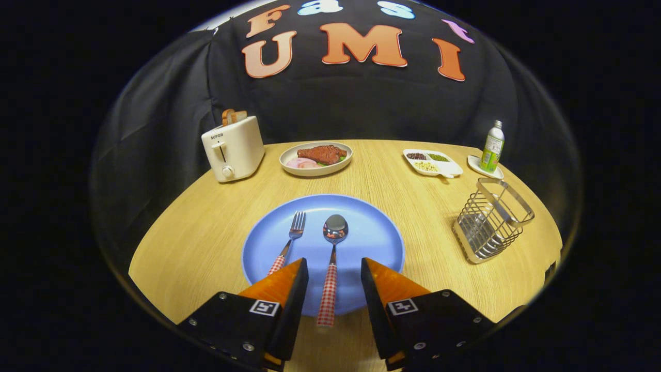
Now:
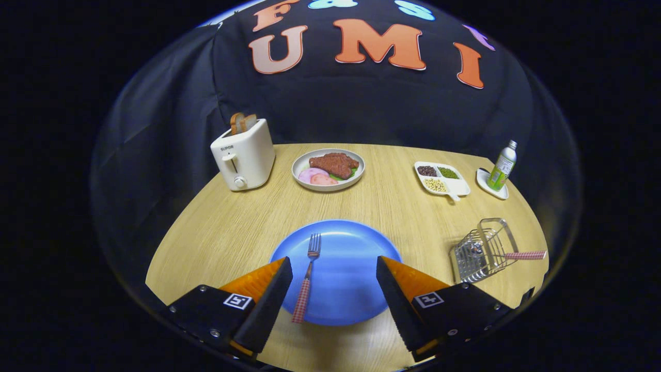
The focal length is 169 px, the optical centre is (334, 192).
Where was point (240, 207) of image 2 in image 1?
[226, 196]
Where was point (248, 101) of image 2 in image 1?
[240, 105]
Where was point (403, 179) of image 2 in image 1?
[392, 164]
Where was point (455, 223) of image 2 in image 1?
[453, 200]
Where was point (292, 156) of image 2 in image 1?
[281, 150]
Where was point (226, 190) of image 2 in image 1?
[214, 183]
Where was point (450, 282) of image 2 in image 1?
[460, 257]
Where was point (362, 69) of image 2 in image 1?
[348, 69]
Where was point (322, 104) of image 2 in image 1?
[310, 104]
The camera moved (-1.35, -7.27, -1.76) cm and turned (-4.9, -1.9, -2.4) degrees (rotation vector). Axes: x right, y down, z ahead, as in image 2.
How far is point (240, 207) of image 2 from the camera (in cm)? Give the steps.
Same point in image 1: (226, 196)
Lens distortion: too large to triangulate
Estimated depth ≈ 36.7 cm
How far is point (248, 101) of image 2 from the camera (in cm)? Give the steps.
Same point in image 1: (240, 105)
Lens distortion: too large to triangulate
Estimated depth ≈ 61.9 cm
